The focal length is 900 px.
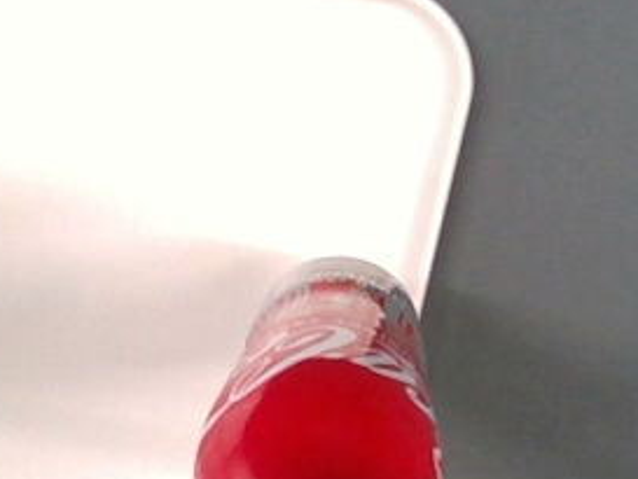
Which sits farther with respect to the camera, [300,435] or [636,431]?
[636,431]

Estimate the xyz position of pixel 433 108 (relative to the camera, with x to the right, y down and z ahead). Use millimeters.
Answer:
(44, -49, 351)

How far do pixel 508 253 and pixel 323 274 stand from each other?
0.117 meters

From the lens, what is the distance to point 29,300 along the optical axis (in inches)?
15.10

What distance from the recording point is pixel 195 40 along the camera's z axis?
1.168 ft

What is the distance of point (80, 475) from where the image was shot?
398mm

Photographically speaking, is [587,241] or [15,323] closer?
[587,241]

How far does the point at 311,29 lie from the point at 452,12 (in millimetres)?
53

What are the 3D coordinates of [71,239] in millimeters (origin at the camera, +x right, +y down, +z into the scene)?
(-102, 1, 376)

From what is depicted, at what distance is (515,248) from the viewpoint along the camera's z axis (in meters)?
0.363

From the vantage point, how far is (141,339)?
0.382 m

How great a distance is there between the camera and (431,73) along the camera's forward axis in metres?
0.349

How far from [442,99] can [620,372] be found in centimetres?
13.5

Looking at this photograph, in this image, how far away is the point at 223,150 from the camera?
36.3cm

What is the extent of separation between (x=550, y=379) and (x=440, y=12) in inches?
6.07

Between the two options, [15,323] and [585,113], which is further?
[15,323]

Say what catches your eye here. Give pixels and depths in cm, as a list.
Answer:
- coke bottle [319,463]: 16.0 cm

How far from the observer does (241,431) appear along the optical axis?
173 mm
